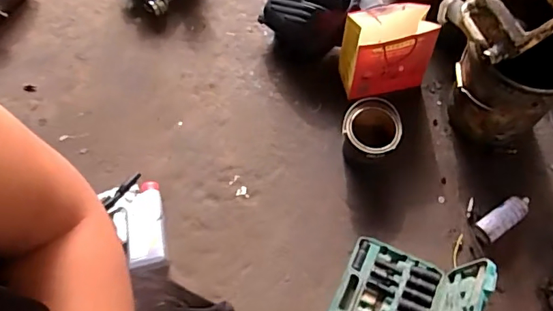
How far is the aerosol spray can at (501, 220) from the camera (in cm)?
142.8
